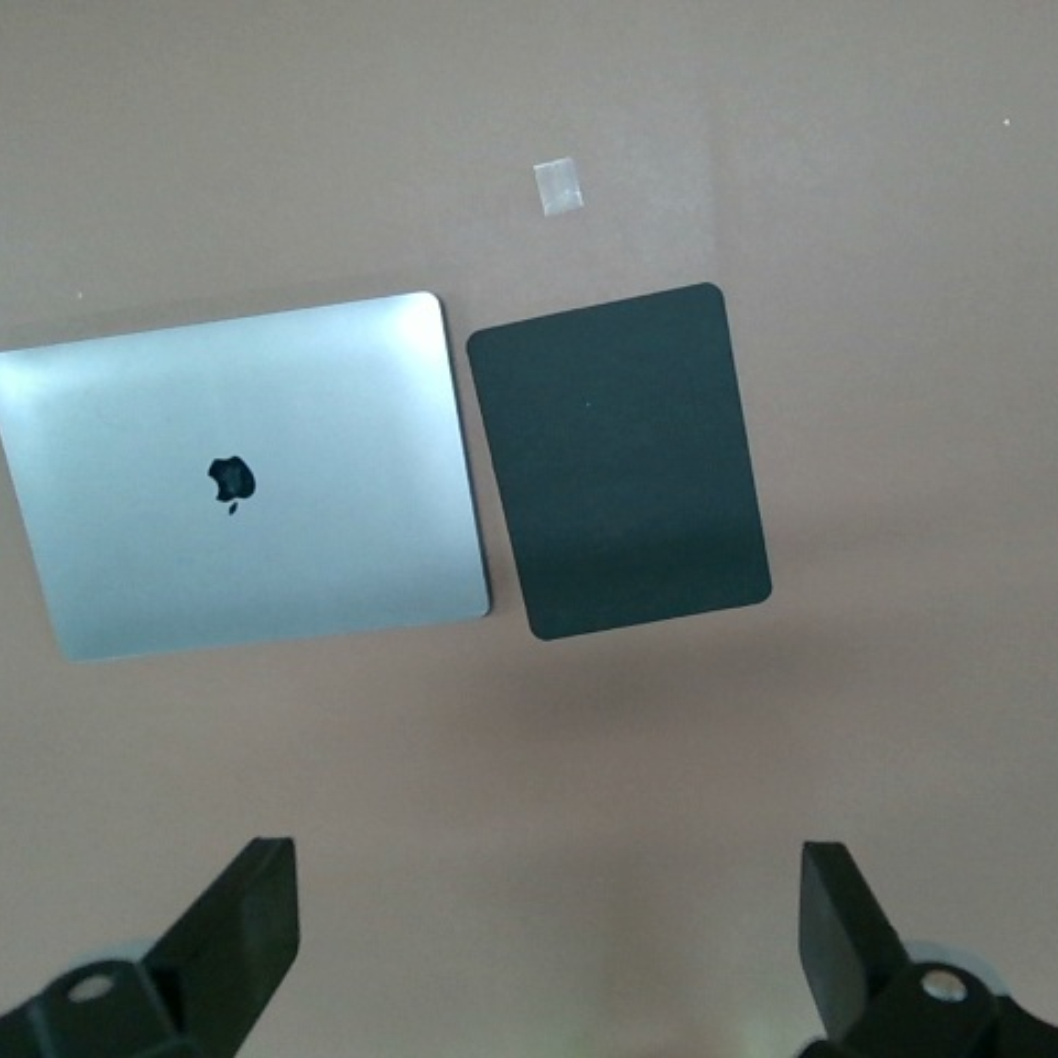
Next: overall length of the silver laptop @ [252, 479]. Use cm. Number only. 30.2
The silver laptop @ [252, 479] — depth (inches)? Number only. 21.7
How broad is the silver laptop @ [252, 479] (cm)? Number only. 21.0
